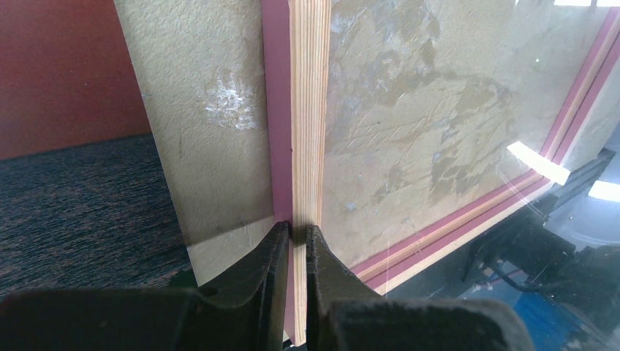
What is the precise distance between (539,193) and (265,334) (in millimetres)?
458

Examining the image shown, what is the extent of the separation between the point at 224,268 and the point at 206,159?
0.208 feet

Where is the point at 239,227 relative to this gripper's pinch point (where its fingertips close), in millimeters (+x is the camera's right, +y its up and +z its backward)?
(-28, 1, -2)

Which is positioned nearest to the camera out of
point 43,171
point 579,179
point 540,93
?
point 43,171

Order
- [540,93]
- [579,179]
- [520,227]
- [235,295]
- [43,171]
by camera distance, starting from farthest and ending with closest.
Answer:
[579,179], [520,227], [540,93], [43,171], [235,295]

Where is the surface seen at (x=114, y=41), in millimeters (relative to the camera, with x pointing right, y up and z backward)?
(-54, 37, -84)

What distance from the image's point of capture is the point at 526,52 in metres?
0.22

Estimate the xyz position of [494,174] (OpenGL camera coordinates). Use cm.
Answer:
(17.0, 0.4, -29.4)

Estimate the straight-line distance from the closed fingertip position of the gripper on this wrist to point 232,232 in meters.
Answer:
0.03

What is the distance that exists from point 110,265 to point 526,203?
17.28 inches

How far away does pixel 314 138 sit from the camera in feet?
0.42

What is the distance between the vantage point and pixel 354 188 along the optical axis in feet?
0.60

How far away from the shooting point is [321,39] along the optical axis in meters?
0.11

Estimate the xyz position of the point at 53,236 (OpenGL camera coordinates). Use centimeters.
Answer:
(-8.5, -1.9, -10.2)

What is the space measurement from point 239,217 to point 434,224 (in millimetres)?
188

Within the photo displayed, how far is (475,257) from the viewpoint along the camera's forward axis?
0.38 m

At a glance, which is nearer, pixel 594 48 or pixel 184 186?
pixel 184 186

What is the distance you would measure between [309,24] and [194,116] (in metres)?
0.05

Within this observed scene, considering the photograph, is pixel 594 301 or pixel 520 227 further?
pixel 520 227

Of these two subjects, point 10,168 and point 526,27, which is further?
point 526,27

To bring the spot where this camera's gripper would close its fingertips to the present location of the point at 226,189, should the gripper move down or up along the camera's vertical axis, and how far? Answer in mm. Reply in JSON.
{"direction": "up", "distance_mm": 20}

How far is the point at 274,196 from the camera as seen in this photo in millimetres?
150

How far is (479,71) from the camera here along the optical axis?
0.20 metres

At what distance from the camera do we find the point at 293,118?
118mm

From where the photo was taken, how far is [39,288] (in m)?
0.11

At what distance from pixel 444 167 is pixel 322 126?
0.463ft

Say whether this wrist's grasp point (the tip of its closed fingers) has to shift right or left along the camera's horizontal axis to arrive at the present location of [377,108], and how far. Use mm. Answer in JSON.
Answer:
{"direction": "right", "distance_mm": 40}
